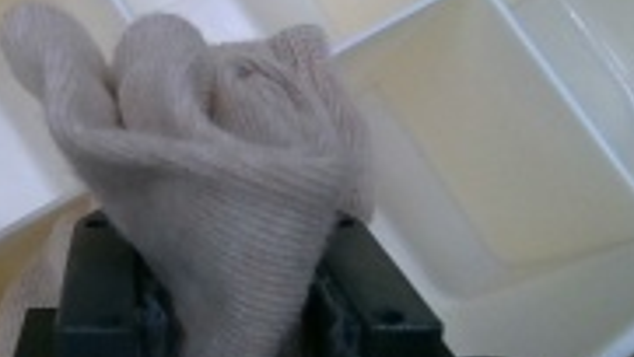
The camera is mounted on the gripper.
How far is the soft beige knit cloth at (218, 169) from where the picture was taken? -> 0.079 m
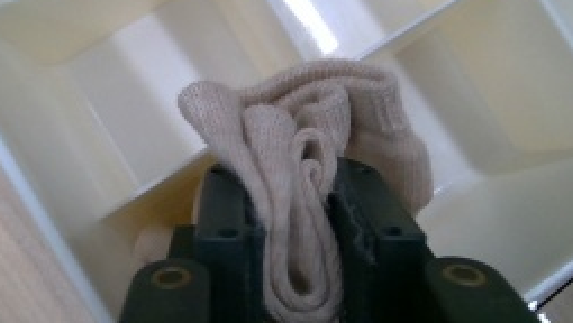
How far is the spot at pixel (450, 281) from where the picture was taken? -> 0.069 m
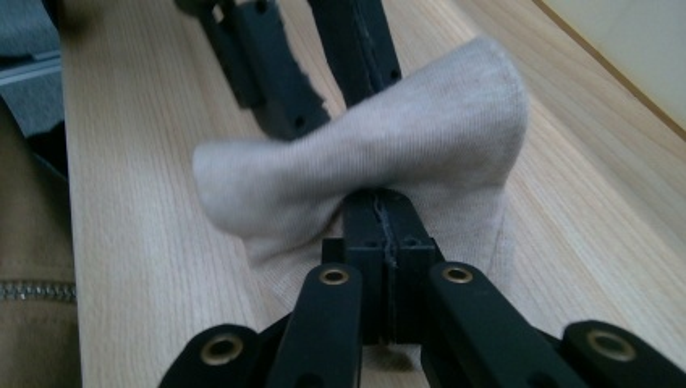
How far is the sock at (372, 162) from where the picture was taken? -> 0.074 m
